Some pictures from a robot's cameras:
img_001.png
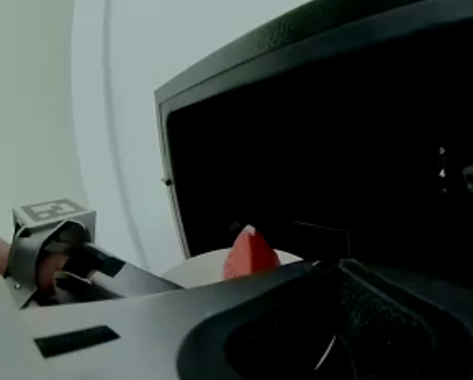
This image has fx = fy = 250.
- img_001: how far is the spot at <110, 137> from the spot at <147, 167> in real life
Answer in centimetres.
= 13.4
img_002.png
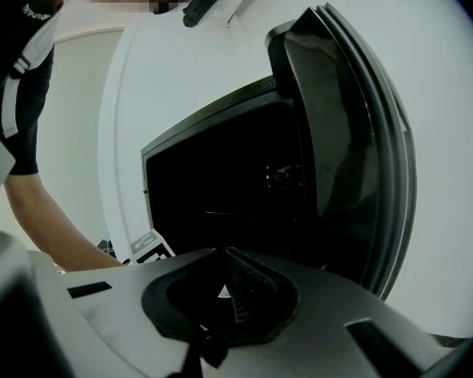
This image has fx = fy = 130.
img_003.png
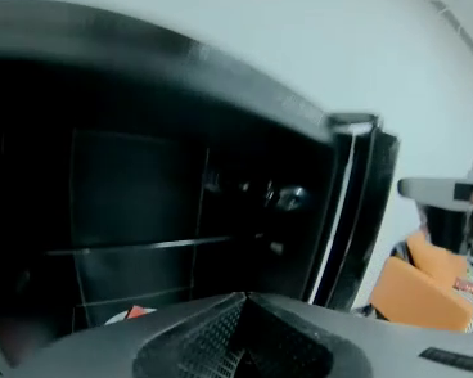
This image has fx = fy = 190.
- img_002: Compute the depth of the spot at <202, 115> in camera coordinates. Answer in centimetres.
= 15.6
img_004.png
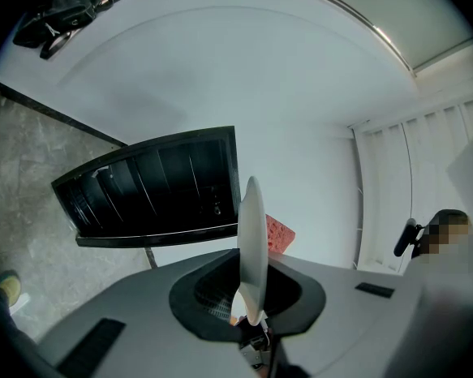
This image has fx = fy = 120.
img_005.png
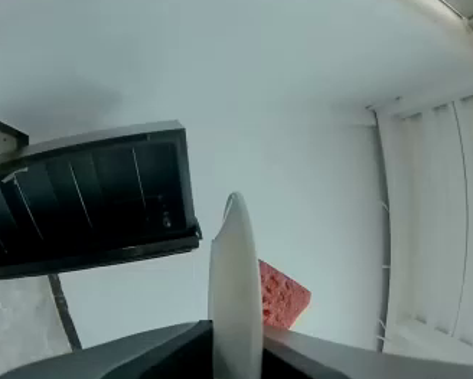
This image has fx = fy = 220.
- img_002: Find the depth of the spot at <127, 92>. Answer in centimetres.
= 51.5
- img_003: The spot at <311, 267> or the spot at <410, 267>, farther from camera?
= spot at <410, 267>
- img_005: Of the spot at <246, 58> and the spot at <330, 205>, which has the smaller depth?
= spot at <246, 58>
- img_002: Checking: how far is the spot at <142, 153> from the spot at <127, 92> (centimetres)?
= 72.3
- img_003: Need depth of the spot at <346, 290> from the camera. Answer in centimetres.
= 22.8
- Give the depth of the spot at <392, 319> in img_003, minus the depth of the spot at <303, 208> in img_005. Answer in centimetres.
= -69.8
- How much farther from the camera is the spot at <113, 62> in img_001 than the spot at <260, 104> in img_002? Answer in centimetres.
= 54.6
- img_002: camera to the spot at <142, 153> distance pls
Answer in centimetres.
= 26.0
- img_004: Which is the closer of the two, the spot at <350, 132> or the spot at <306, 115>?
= spot at <306, 115>
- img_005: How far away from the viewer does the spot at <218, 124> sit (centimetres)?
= 142.9
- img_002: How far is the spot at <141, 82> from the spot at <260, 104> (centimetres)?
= 97.5
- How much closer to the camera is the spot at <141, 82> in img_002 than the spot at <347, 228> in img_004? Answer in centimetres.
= 75.7
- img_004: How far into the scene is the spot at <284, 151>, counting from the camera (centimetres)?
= 113.2
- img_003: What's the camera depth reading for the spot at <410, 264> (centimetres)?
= 93.5
